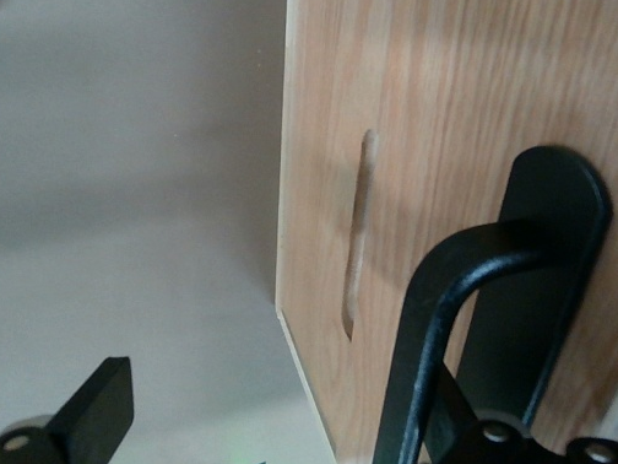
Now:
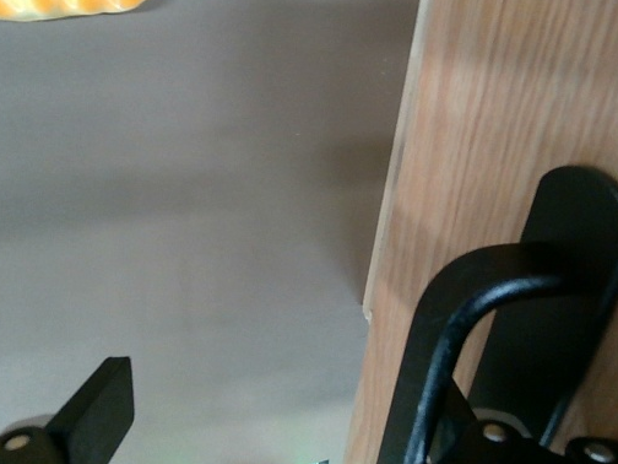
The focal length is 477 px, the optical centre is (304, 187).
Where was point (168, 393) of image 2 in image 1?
hidden
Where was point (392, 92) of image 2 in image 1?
[274, 84]
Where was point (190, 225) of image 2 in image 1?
[74, 239]
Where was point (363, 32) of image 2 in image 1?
[231, 23]
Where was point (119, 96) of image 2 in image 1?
out of view
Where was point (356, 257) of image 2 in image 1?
[262, 256]
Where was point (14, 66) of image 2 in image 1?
out of view
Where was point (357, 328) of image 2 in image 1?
[275, 327]
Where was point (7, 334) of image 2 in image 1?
out of view
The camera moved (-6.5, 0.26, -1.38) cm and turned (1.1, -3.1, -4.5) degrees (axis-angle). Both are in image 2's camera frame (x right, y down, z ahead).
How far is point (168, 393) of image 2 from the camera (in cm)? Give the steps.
Match in image 1: hidden, so can't triangulate
Estimated depth ≈ 44.9 cm
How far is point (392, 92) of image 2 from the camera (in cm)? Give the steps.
Match in image 1: (274, 84)
Lens distortion: small
Without the rotation = (274, 84) rotated by (-1.1, 3.1, 4.5) degrees = (308, 93)
Disparity in x = 308 - 392 = -84 px
Pixels from centre = 308 - 304 = 4 px
Depth = (focal length × move right - pixels from centre × move ahead) / disparity = (477 × (-6.5) - 4 × (-1.38)) / (-84) = (-3100.5 - (-5.52)) / (-84) = -3094.98 / (-84) = 36.8 cm
